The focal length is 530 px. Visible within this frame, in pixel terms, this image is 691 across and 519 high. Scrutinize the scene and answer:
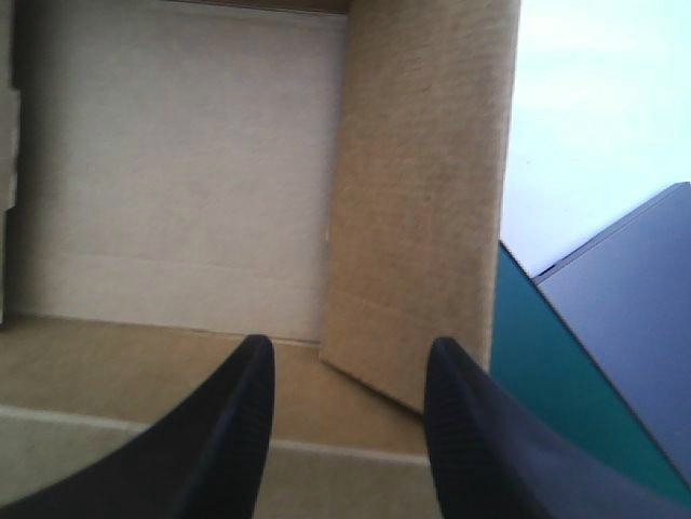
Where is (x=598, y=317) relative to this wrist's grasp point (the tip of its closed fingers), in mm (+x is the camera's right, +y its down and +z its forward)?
(138, 13, 173)

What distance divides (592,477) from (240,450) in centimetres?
5.4

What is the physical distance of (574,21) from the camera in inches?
11.82

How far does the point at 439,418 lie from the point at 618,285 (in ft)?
0.758

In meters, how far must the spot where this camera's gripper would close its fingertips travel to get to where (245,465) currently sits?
0.035

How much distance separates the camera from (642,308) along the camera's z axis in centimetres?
29.6

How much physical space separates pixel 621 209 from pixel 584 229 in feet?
0.075

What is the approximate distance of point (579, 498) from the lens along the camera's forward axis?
6.4cm

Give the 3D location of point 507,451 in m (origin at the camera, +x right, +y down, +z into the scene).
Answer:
(0.023, 0.031, 0.076)

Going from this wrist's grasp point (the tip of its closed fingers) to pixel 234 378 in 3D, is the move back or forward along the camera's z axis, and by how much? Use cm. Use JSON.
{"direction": "back", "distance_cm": 2.7}

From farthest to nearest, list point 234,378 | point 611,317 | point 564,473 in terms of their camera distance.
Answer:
point 611,317
point 234,378
point 564,473

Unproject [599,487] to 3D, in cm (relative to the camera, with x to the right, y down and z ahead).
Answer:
(3.2, 3.1, 6.7)

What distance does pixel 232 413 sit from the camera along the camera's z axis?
8.6cm

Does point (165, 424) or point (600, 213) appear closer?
point (165, 424)

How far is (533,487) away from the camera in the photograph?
0.067 m

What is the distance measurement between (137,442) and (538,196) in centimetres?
26.7

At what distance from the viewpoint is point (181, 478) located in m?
0.067

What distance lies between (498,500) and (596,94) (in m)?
0.281

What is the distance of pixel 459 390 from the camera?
9.4 cm

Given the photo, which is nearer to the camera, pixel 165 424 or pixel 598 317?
pixel 165 424

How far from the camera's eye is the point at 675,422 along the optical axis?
0.961 feet

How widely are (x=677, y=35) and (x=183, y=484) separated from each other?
13.39 inches

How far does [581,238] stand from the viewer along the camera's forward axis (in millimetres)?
298

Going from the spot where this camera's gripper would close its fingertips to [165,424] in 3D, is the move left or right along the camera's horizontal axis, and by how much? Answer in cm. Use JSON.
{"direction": "left", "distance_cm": 2.8}

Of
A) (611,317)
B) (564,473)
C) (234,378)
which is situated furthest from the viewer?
(611,317)

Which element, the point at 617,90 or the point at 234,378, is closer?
the point at 234,378

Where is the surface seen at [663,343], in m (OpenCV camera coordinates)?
(0.175, 0.060, 0.295)
